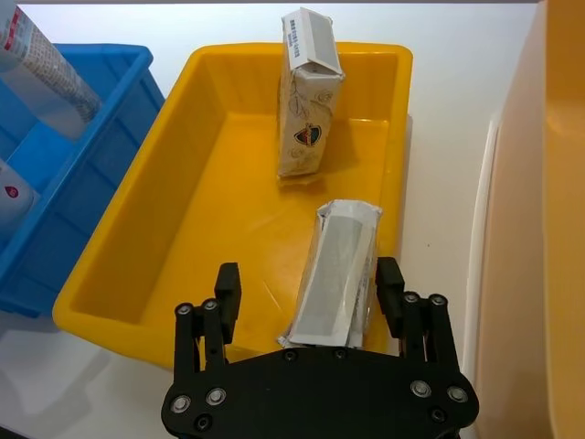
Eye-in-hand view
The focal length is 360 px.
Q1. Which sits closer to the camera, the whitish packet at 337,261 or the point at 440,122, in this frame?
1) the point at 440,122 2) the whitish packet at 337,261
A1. 2

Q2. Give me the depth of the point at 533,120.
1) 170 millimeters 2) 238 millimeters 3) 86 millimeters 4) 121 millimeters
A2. 1

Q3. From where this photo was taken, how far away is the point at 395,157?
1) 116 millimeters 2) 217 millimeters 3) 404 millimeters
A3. 2

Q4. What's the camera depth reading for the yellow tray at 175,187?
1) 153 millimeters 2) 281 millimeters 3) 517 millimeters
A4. 2

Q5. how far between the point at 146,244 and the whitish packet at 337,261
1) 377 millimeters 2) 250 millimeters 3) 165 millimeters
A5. 3

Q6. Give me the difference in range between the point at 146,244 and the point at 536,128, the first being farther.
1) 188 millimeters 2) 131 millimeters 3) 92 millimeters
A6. 3

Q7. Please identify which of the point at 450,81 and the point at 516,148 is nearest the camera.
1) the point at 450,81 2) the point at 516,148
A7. 2

